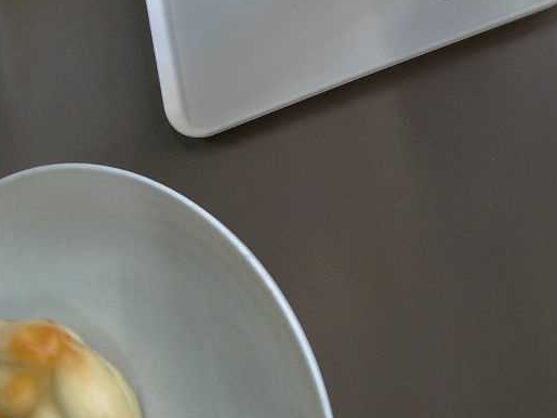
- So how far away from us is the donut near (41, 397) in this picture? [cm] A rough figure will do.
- Roughly 18 centimetres.
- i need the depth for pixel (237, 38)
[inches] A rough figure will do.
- About 15 inches.
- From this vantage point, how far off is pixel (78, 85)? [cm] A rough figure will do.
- About 46 centimetres.
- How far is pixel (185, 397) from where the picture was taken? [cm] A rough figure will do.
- Around 19 centimetres.
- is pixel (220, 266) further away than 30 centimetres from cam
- No.
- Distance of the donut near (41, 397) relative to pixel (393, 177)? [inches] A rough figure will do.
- The distance is about 9 inches.
